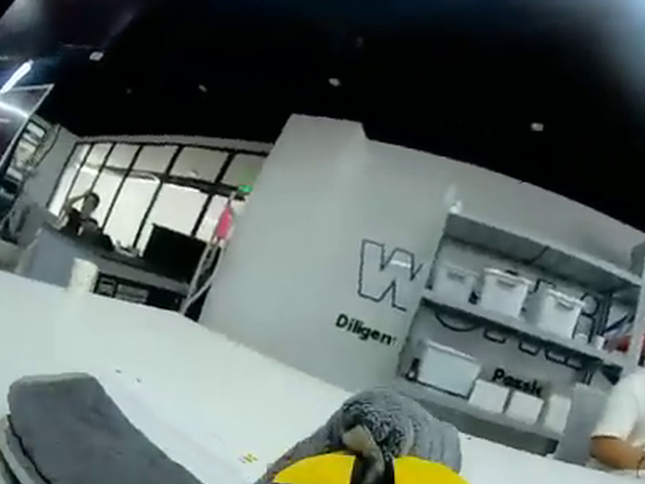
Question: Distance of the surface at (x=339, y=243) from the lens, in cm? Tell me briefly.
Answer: In this image, the depth of the surface at (x=339, y=243) is roughly 282.0 centimeters.

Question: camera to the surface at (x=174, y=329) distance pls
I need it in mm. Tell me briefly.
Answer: Looking through the camera, the surface at (x=174, y=329) is about 832 millimeters away.

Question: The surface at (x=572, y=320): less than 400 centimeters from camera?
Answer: Yes.

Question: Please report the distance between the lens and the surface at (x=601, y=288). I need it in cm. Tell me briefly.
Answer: The z-distance from the camera to the surface at (x=601, y=288) is 196.8 centimeters.

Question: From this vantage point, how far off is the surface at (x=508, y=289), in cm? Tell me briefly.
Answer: Relative to the camera, the surface at (x=508, y=289) sits at a depth of 174.4 centimeters.

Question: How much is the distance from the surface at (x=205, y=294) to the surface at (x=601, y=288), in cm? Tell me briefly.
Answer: The distance from the surface at (x=205, y=294) to the surface at (x=601, y=288) is 336.6 centimeters.

